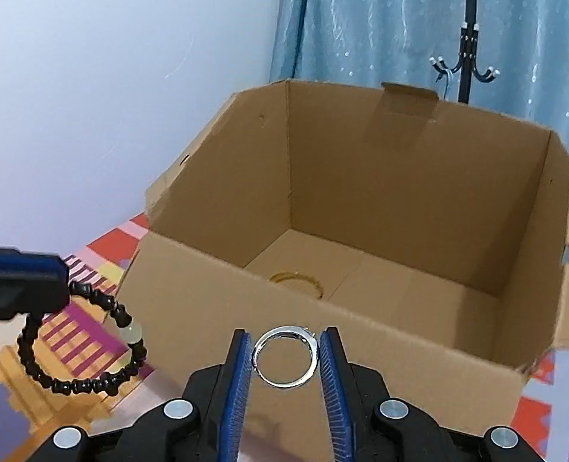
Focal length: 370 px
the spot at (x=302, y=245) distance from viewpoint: 486 mm.
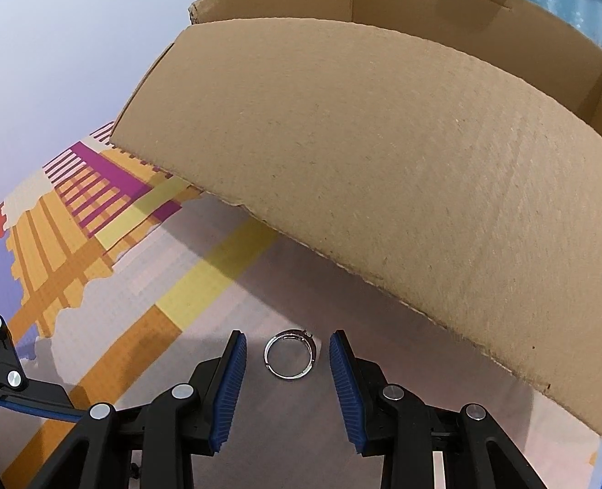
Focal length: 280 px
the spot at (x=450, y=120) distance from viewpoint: 71 mm.
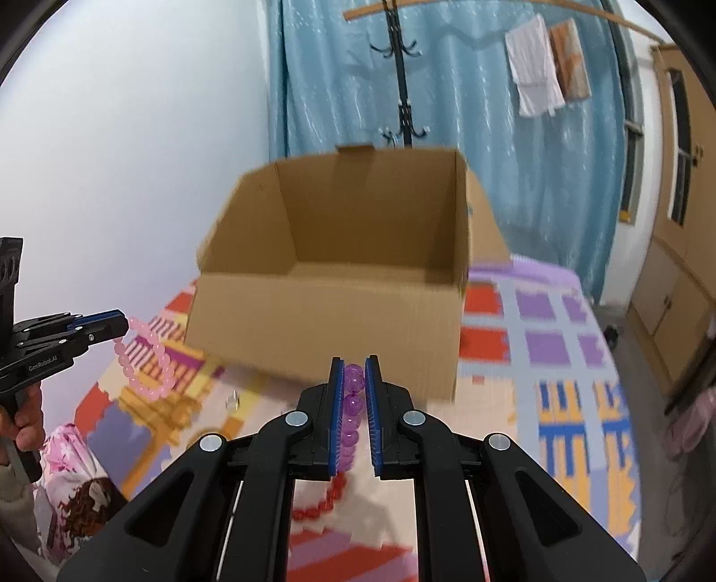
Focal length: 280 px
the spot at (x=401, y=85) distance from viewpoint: 786 mm.
